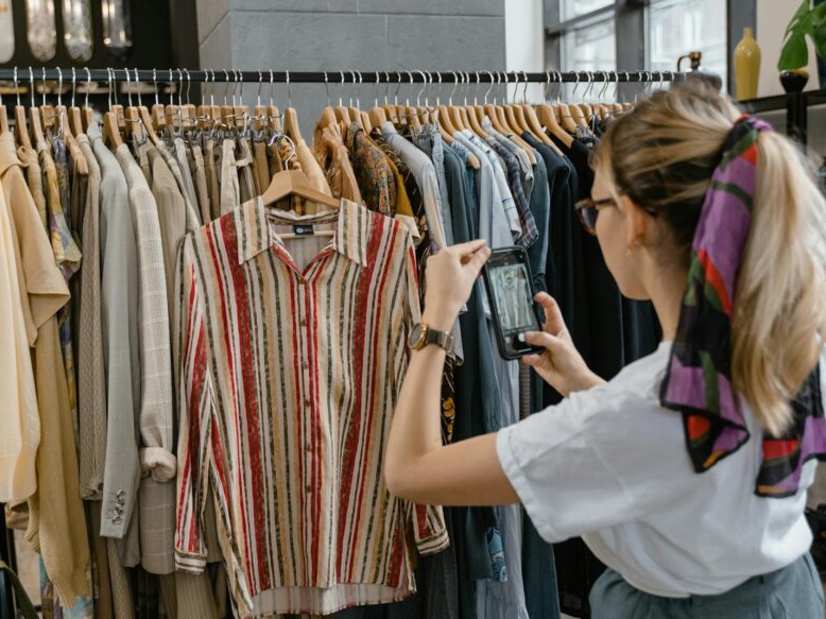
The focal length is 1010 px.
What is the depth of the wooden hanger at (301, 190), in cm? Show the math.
Opposite edges: (261, 196), (339, 200)
Real size ≈ 15.8 cm
Apparent size = √((339 − 261)² + (200 − 196)²) = 78 px
Distance = focal length × real size / apparent size = 1010 × 15.8 / 78 = 204.6 cm
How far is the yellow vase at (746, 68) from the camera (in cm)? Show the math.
Opposite edges: (746, 27), (746, 100)
Real size ≈ 29.4 cm
Apparent size = 100 − 27 = 73 px
Distance = focal length × real size / apparent size = 1010 × 29.4 / 73 = 406.8 cm
